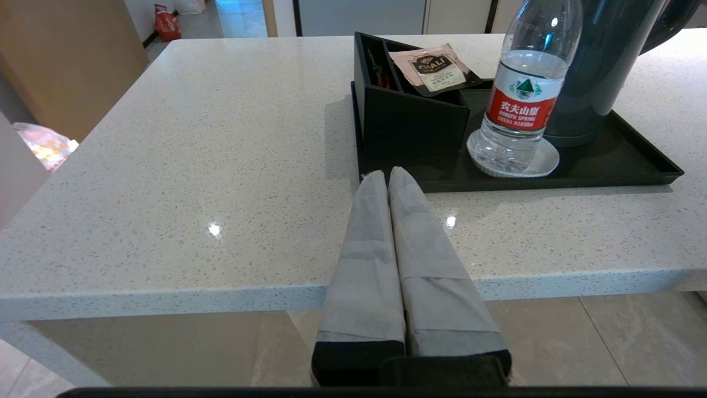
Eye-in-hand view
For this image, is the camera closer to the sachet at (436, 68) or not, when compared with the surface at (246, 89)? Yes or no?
yes
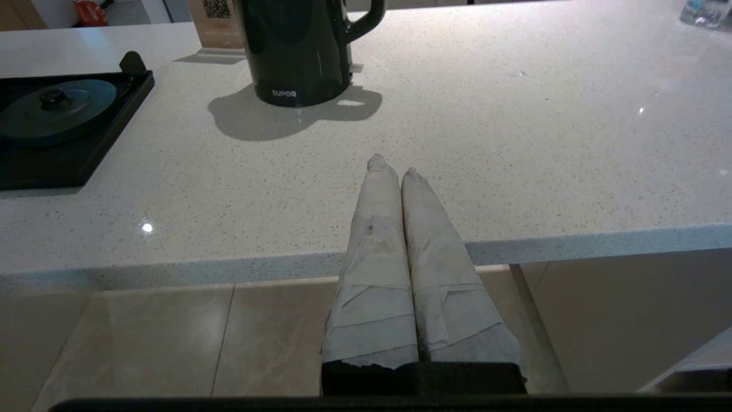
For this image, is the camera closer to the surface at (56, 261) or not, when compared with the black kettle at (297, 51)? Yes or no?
yes
